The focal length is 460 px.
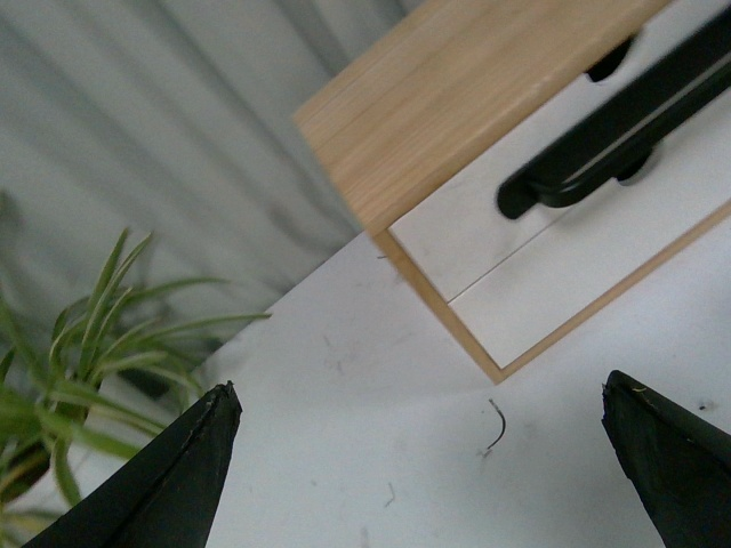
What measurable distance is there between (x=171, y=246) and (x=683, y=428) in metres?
0.568

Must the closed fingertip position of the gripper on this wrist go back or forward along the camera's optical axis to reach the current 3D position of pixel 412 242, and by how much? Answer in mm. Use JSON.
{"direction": "forward", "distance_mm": 171}

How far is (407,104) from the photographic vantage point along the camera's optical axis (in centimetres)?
32.4

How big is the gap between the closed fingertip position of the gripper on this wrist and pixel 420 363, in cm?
35.5

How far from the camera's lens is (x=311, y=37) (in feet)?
1.587

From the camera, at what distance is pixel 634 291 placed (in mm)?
367

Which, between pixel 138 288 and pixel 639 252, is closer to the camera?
pixel 639 252

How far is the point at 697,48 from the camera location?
0.249 m

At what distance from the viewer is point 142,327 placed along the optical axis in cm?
59.4

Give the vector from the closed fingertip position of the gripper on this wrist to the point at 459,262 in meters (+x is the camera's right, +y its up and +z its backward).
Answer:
(0.051, 0.033, -0.190)

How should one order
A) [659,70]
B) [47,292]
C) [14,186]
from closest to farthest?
1. [659,70]
2. [14,186]
3. [47,292]

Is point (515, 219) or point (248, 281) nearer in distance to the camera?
point (515, 219)

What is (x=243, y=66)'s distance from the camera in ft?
1.541

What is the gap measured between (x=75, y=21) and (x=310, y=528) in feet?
1.650

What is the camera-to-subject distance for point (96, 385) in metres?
0.504

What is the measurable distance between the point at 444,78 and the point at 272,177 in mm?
295

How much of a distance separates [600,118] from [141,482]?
0.929 ft

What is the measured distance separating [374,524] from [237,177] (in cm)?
39.8

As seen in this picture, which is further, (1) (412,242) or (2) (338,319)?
(2) (338,319)

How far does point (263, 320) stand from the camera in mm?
653

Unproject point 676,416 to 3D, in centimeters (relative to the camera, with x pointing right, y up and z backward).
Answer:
(5.7, -2.5, -8.2)

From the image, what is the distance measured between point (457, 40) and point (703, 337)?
0.919ft

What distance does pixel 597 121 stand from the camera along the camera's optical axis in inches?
10.21

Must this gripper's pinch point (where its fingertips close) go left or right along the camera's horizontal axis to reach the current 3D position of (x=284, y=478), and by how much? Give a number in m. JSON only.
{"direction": "left", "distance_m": 0.090}

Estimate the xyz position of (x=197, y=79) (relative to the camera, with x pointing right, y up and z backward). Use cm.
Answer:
(-17.4, 20.8, -46.7)

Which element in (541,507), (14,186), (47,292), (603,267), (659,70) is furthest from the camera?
(47,292)

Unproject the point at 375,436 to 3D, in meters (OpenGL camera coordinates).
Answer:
(0.009, -0.147, -0.428)
